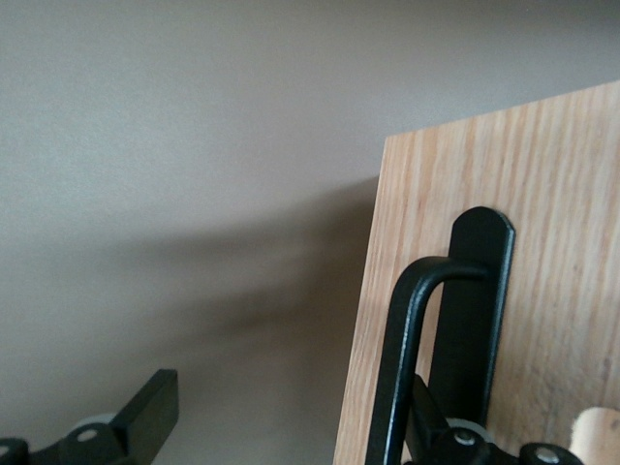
<question>Where along the depth axis is the spot at pixel column 45, row 62, counting from the camera (cm)? Just the number.</question>
<answer>29.2</answer>
<question>Guess how far the spot at pixel column 565, row 25 is from the lens. Use cm. Just the number.</question>
<answer>48.8</answer>
<question>Need to know how much deeper the spot at pixel column 57, row 334 is than the spot at pixel column 143, row 415. Use cm. Just the number.</question>
<answer>19.4</answer>
<question>Tell me the distance from the viewpoint to the spot at pixel column 437, row 414. Use cm. Just the number.</question>
<answer>11.4</answer>
<question>What distance is there between the spot at pixel column 437, row 414 and the spot at pixel column 143, row 415 (cm)? Just the number.</question>
<answer>9.2</answer>
